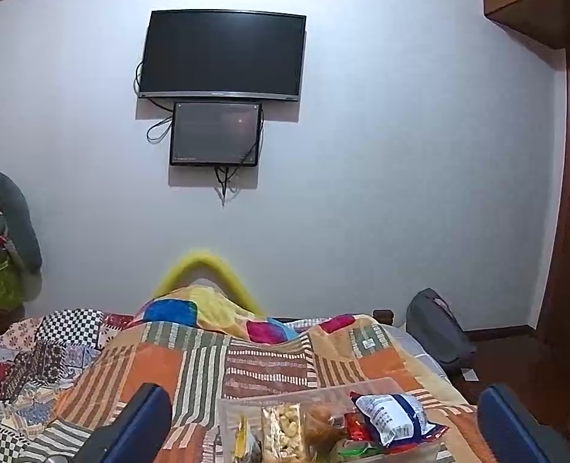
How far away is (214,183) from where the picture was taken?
5.609 feet

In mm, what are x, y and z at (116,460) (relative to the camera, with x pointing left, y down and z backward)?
(43, 53, -71)

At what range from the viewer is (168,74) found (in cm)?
152.5

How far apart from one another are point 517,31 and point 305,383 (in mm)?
2423

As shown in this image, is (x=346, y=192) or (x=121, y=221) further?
(x=346, y=192)

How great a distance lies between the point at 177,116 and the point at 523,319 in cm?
247.7

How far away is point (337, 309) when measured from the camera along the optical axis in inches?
75.00

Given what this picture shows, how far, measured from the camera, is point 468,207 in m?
1.925

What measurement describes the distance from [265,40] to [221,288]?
1.198 metres

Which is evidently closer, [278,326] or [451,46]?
[278,326]

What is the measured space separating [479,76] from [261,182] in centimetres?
139.3

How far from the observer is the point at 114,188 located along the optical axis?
1.631 meters

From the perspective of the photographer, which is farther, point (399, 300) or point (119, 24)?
point (399, 300)

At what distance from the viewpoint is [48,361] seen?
92.1 cm

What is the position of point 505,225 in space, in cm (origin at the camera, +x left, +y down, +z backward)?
(-133.9, -7.2, -198.7)

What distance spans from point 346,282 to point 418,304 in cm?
41.0

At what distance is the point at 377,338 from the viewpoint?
89.4cm

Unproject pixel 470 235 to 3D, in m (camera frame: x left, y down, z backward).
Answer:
(-1.063, -0.001, -1.957)

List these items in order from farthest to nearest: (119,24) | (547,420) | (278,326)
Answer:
(119,24) → (547,420) → (278,326)

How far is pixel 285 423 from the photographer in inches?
13.77

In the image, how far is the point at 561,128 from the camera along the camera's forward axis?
189.8 cm

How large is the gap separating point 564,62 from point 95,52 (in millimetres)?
2828

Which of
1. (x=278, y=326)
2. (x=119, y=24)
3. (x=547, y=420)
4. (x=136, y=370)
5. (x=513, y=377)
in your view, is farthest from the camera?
(x=513, y=377)
